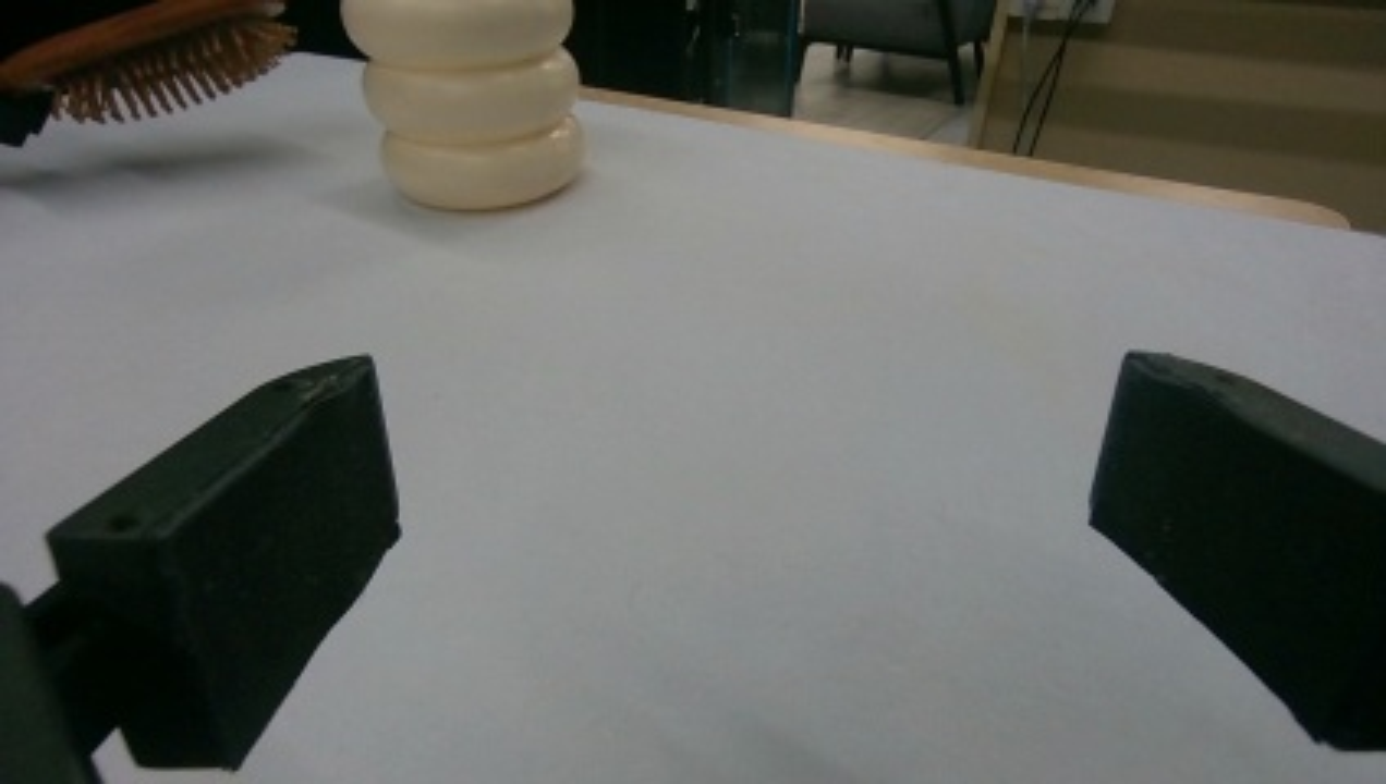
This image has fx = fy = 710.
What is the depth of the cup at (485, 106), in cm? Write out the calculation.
True size ≈ 9.3 cm
Endpoints: (371, 106), (573, 106)
Size in pixels = 573 - 371 = 202 px
Depth = focal length · true size / size in pixels = 710 · 9.3 / 202 = 32.7 cm
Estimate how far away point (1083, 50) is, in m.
1.294
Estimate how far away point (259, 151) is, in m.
0.426
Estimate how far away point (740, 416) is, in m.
0.218
